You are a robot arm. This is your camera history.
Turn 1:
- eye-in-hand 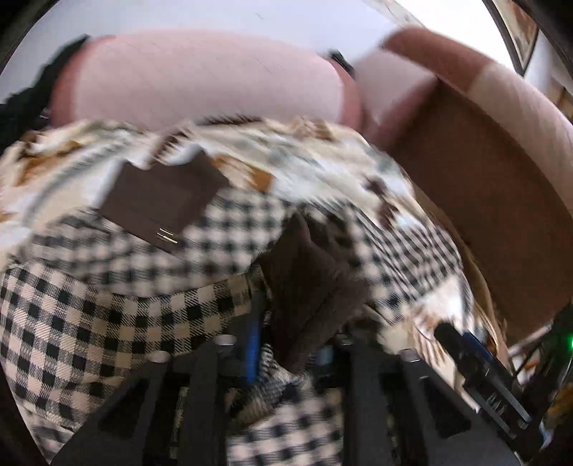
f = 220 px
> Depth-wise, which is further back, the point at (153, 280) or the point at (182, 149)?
the point at (182, 149)
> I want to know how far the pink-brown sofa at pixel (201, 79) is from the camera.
33.5 centimeters
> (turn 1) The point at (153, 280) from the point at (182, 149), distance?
25.0 centimeters
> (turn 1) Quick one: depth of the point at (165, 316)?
18.2 centimeters
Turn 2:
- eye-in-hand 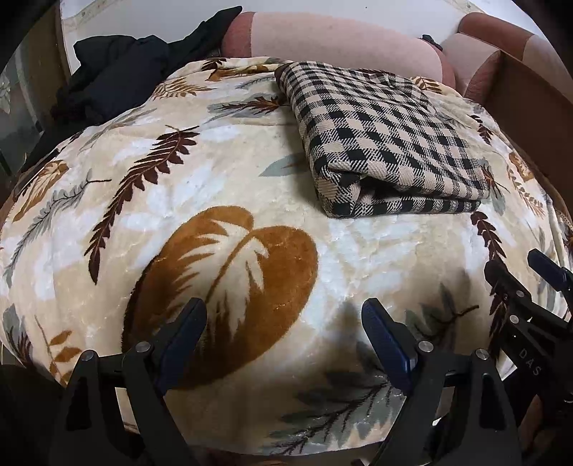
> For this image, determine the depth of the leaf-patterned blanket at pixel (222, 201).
17.8 centimeters
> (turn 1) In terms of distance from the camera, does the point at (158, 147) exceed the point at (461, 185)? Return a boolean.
false
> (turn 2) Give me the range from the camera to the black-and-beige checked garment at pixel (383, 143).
15.6 centimeters
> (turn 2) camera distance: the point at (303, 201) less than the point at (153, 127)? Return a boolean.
true
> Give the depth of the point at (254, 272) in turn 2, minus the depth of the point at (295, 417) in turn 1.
-2.2 centimeters
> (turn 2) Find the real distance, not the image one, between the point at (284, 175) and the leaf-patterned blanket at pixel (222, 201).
6.4 centimeters
